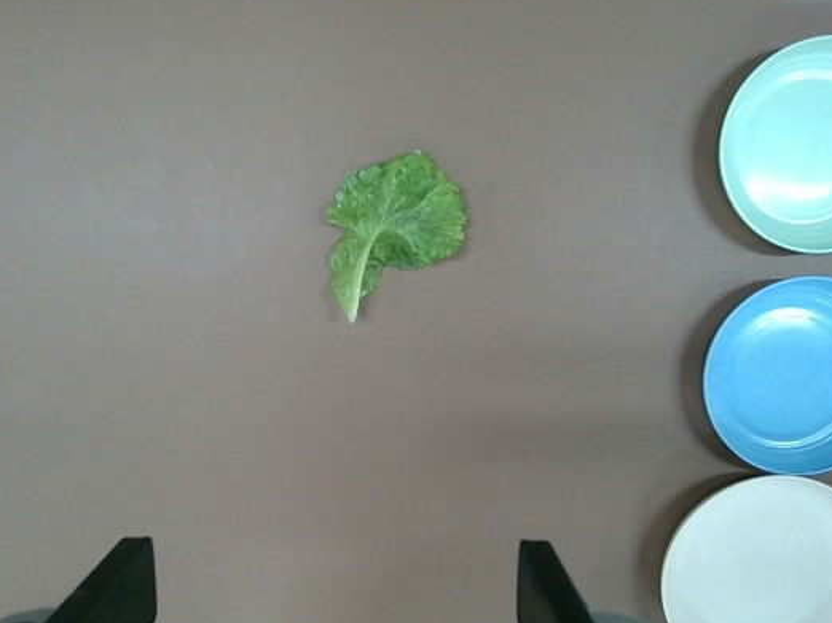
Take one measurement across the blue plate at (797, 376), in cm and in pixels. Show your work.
True size ≈ 19.4 cm
Opposite edges: (791, 279), (791, 474)
Size in the image = 474 − 279 = 195 px
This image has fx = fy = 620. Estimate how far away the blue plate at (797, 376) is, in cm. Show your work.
Distance from the camera = focal length × true size / size in the image = 620 × 19.4 / 195 = 61.7 cm
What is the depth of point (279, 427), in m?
0.626
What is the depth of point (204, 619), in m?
0.647
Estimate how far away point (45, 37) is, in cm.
58.3
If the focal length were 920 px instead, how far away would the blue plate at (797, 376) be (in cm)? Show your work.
Distance from the camera = focal length × true size / size in the image = 920 × 19.4 / 195 = 91.5 cm
